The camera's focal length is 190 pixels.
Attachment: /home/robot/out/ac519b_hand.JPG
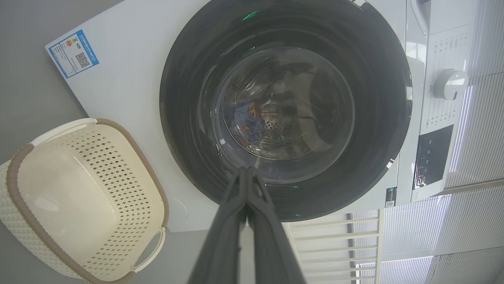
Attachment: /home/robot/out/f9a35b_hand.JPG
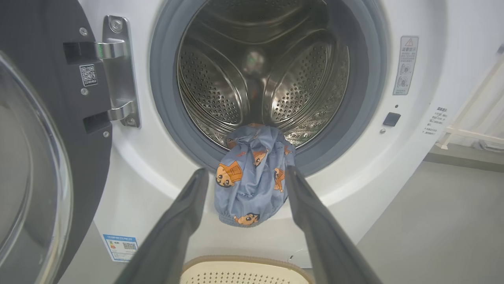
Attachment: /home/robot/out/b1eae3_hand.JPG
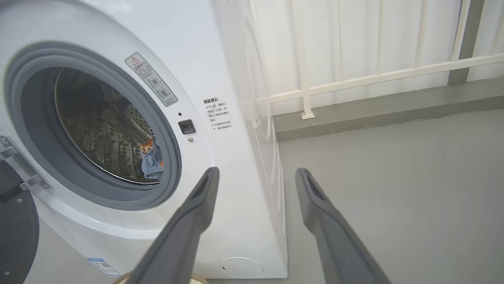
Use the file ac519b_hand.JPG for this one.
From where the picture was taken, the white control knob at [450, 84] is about 31.4 centimeters away.
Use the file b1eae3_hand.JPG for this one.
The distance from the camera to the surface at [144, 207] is 40.4 centimeters.
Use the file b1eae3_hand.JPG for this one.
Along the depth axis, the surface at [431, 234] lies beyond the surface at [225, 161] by 16.6 centimeters.
